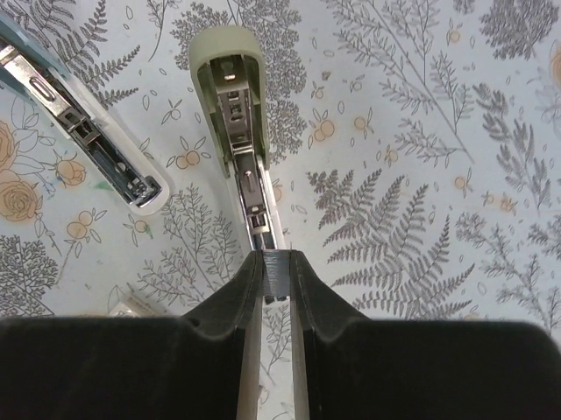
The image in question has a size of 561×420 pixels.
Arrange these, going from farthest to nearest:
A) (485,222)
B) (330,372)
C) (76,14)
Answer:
(485,222)
(76,14)
(330,372)

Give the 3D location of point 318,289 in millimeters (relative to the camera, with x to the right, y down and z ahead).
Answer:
(11, 21, 98)

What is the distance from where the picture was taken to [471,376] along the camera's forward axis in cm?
3.0

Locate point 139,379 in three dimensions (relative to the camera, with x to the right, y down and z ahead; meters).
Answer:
(-0.012, 0.015, 0.030)

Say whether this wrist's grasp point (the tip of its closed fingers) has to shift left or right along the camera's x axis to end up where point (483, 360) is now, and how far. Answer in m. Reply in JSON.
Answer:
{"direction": "right", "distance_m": 0.020}

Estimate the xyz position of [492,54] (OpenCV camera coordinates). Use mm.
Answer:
(157, -119, 253)

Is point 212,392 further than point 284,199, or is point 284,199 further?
point 284,199

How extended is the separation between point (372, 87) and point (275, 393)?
0.231m

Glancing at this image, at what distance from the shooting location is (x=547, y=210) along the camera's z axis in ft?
0.864

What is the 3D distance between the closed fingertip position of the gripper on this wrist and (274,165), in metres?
0.106

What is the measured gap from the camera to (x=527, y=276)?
0.866 feet

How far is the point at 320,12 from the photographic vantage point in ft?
0.784

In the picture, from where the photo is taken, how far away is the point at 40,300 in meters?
0.229

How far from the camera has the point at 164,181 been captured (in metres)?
0.225

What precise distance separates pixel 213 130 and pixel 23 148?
148 mm

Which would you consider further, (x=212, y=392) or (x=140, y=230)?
(x=140, y=230)

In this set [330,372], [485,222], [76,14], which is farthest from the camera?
[485,222]

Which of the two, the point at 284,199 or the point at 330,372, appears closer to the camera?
the point at 330,372

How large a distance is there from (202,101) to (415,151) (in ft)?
0.555

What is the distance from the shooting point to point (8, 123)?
22.2 cm

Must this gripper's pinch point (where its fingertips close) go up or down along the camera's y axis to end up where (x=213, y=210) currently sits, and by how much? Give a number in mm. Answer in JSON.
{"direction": "up", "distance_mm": 21}

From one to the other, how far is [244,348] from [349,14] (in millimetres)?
249

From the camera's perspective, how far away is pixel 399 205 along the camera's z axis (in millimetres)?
251

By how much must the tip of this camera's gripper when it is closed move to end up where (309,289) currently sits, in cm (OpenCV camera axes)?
(1.0, 0.2, -5.2)

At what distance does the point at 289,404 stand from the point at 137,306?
0.427 feet

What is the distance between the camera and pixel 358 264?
0.820 ft

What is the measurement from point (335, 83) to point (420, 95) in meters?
0.064
